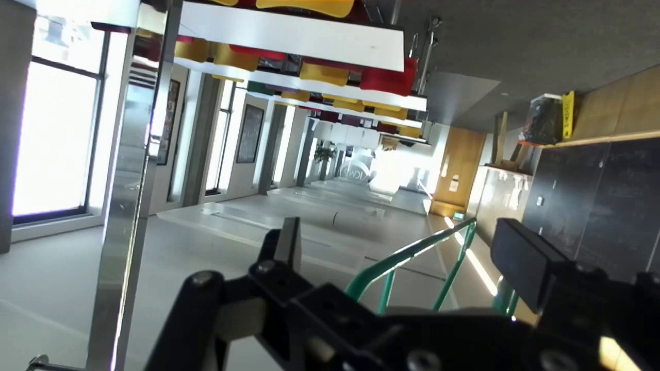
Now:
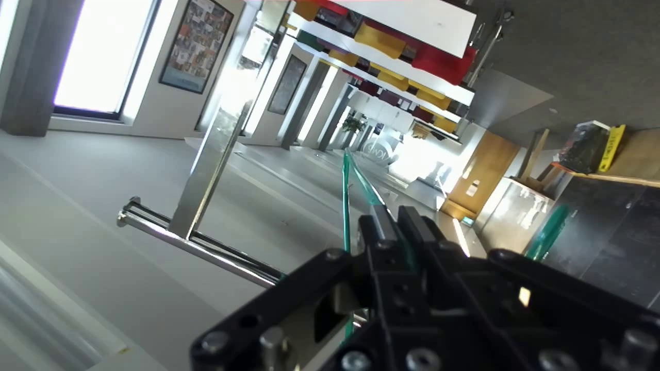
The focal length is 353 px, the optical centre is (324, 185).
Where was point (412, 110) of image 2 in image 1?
[376, 126]
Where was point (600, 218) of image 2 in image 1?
[579, 183]
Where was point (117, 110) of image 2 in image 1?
[83, 203]
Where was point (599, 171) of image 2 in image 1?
[564, 138]
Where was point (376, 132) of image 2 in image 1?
[348, 154]
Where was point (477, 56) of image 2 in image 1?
[419, 64]
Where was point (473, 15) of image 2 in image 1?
[400, 32]
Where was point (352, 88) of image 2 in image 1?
[314, 120]
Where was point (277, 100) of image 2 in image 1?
[243, 150]
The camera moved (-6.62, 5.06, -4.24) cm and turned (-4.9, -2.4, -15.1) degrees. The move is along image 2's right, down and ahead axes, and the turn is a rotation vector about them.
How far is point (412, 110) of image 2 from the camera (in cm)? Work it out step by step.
Same point in image 1: (376, 126)
Lens distortion: small
Without the rotation = (376, 126) rotated by (4.9, 2.4, 15.1) degrees = (410, 112)
Disparity in x = 410 − 412 = -2 px, too small to triangulate
Depth by eye ≈ 729.6 cm
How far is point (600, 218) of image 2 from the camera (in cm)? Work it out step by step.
Same point in image 1: (579, 183)
Lens distortion: small
Without the rotation = (579, 183) rotated by (4.9, 2.4, 15.1) degrees = (596, 223)
Disparity in y = 223 − 218 = 5 px, too small to triangulate
Depth by eye ≈ 404.0 cm
